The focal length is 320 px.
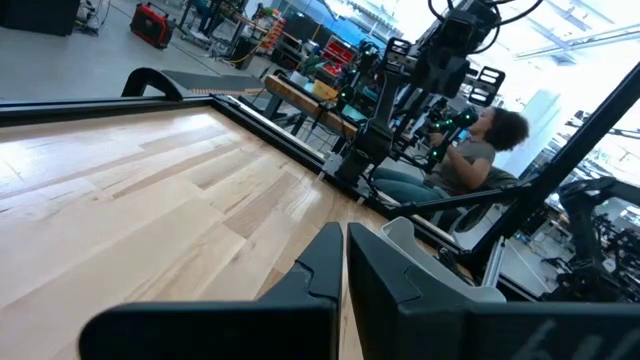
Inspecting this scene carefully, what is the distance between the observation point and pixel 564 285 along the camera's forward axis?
758mm

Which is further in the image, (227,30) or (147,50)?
(227,30)

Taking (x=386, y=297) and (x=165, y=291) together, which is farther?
(x=165, y=291)

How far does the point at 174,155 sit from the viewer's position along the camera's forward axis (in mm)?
488

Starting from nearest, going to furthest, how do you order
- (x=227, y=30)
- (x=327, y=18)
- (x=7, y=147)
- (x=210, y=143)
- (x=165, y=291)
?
1. (x=165, y=291)
2. (x=7, y=147)
3. (x=210, y=143)
4. (x=327, y=18)
5. (x=227, y=30)

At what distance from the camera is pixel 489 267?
0.699 m

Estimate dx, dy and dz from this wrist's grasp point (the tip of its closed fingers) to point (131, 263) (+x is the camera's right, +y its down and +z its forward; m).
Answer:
(-0.183, 0.055, 0.182)

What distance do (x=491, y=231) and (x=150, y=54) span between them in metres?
4.337

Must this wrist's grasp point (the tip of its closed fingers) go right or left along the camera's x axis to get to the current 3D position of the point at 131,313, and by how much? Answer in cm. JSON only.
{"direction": "left", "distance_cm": 3.1}

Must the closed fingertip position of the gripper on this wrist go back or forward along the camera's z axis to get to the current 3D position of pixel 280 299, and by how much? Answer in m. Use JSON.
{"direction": "back", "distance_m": 0.051}

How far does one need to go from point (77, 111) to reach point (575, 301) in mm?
1034

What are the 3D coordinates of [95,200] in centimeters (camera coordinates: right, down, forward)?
(-23.3, 1.9, 32.9)

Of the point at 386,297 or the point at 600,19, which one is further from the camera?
the point at 600,19

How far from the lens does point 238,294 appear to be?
1.077 ft

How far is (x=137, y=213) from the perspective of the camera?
13.65 inches

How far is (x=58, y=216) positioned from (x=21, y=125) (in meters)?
0.156

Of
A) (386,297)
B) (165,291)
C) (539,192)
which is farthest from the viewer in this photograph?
(539,192)

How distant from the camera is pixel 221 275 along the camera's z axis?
0.338 metres

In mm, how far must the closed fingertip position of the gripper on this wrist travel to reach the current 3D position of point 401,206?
673

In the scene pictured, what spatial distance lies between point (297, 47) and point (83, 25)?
104.16 inches

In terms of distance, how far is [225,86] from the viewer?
14.539 ft

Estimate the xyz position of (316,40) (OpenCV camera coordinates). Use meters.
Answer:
(-0.084, -2.086, 4.746)

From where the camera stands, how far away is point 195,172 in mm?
479

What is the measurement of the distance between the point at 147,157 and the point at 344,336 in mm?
346

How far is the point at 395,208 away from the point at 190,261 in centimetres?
52.6

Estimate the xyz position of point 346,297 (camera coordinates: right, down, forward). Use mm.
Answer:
(31, 149, 420)

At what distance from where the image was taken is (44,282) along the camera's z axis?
23.8cm
